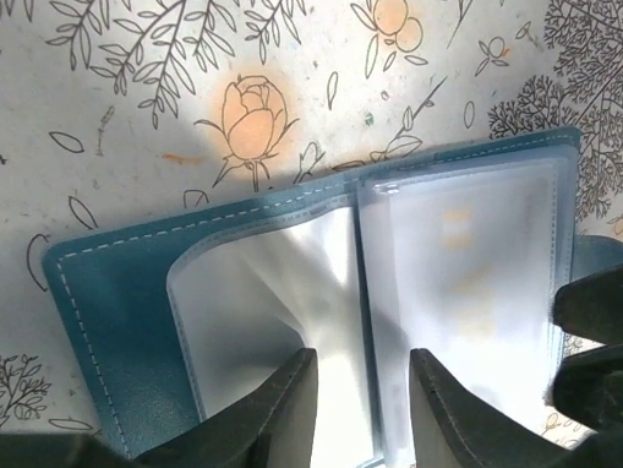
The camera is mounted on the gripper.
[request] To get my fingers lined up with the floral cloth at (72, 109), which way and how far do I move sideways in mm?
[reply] 58 mm left
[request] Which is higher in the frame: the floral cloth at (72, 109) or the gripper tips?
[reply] the floral cloth at (72, 109)
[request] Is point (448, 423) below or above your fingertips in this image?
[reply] below
